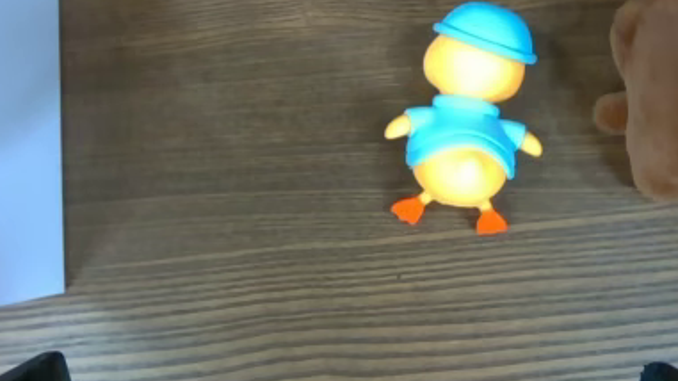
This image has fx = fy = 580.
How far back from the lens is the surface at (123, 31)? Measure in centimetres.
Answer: Approx. 34 centimetres.
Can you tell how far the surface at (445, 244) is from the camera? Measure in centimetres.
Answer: Approx. 32 centimetres.
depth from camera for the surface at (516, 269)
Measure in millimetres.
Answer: Approx. 313 millimetres.
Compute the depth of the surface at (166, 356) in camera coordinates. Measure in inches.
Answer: Approx. 13 inches.
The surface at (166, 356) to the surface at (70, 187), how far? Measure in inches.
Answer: Approx. 4 inches.
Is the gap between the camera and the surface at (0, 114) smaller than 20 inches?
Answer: Yes.
